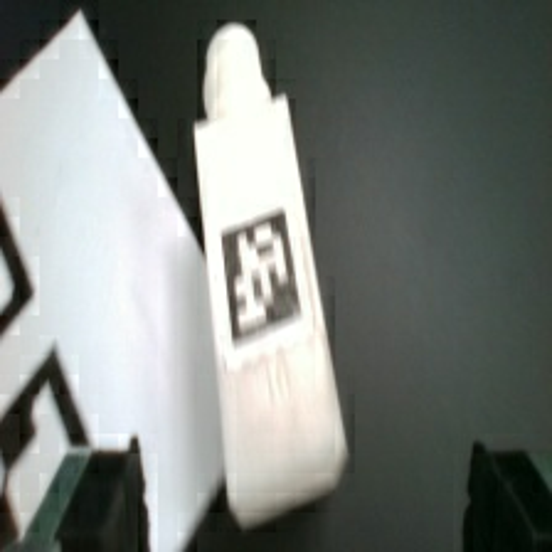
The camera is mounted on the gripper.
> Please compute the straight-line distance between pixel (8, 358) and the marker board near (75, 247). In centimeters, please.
about 3.3 cm
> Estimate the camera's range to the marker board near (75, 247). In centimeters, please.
about 15.9 cm
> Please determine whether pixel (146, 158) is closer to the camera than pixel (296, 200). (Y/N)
N
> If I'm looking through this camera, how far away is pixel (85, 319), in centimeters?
about 15.2 cm
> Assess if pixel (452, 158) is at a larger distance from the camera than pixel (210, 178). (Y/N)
Y
